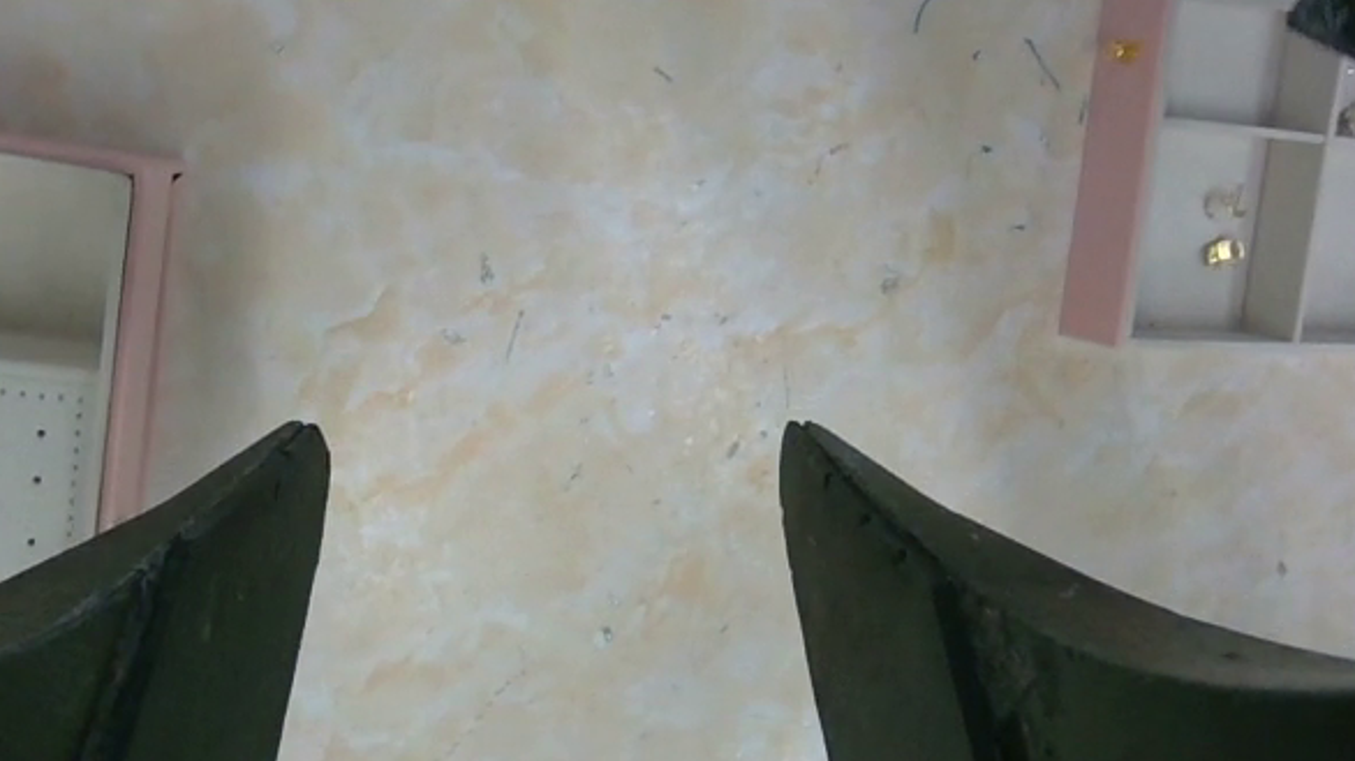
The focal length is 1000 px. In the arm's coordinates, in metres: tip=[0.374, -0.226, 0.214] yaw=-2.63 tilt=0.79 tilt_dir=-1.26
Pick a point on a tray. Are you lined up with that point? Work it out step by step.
Tray: at (1275, 239)
Spot straight below the gripper: (439, 316)
Error right in the picture ≈ 0.337 m
Error up in the picture ≈ 0.025 m
Picture right, in the arm's axes = (cos(yaw), sin(yaw)) = (cos(-2.63), sin(-2.63)) = (-0.872, -0.490)
Picture up, in the arm's axes = (-sin(yaw), cos(yaw)) = (0.490, -0.872)
Move = error right · picture right + error up · picture up = 0.337 · (-0.872, -0.490) + 0.025 · (0.490, -0.872) = (-0.282, -0.187) m
Goal = tip + move = (0.374, -0.226) + (-0.282, -0.187) = (0.092, -0.413) m
Length of the move = √((-0.282)² + (-0.187)²) = 0.338 m
Lined up (within 0.02 m)? 0.338 ≥ 0.02, so no
